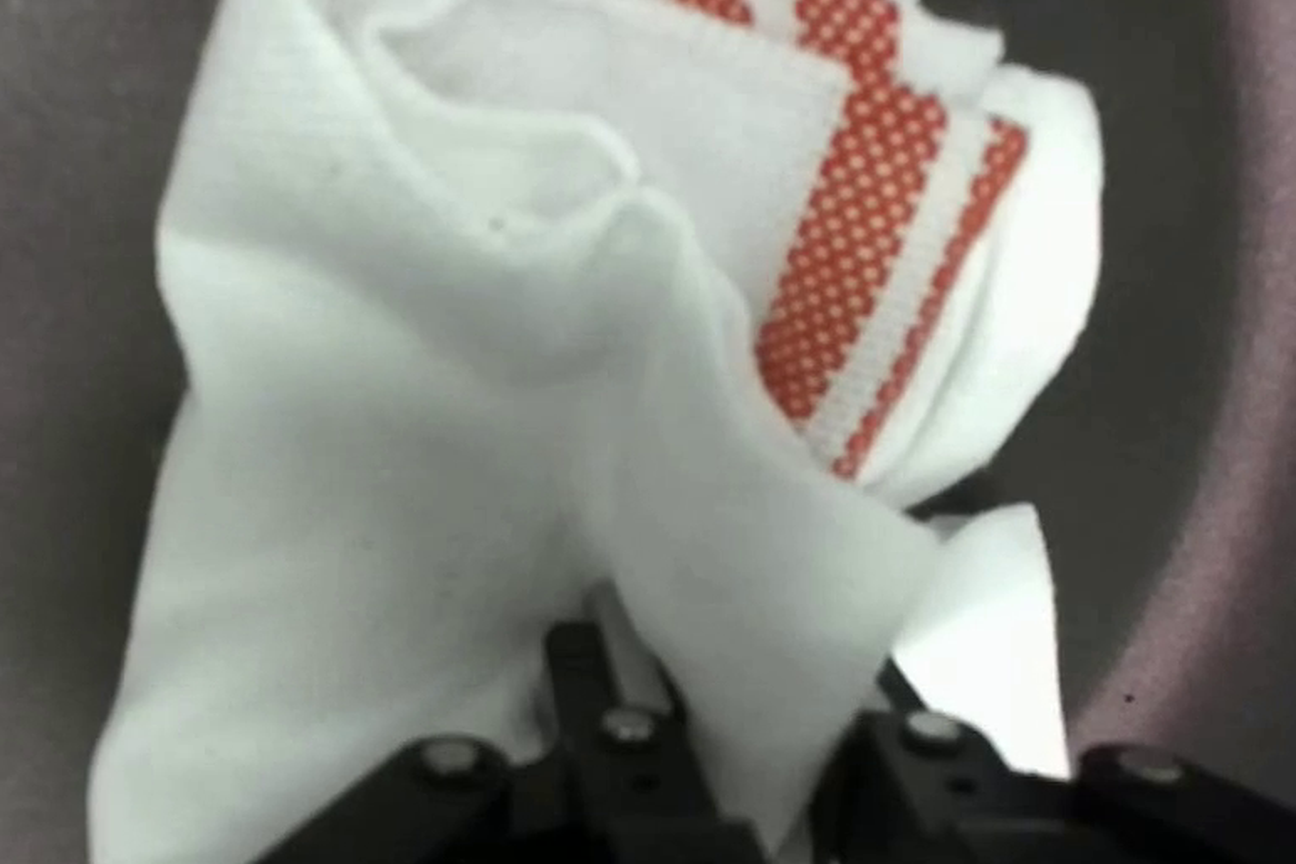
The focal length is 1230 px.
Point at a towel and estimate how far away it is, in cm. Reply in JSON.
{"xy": [373, 504], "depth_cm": 15.1}
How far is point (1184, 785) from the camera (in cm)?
12.0
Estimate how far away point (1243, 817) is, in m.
0.12
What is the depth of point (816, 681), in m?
0.13
